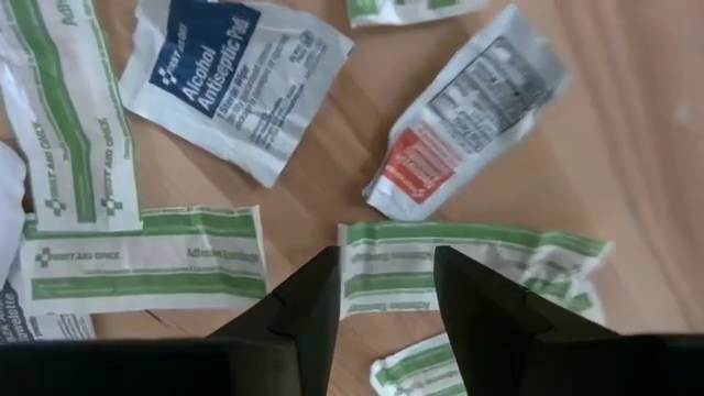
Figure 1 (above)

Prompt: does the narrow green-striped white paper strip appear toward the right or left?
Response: Right

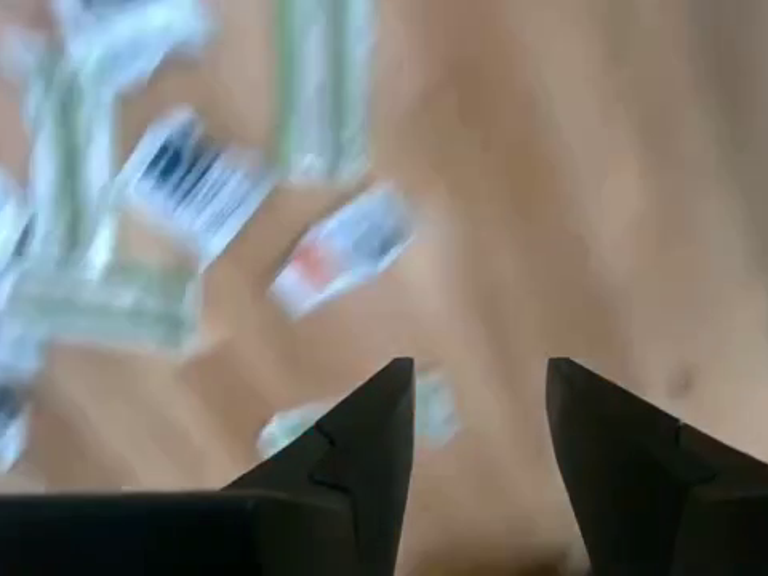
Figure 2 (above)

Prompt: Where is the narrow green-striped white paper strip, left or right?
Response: Left

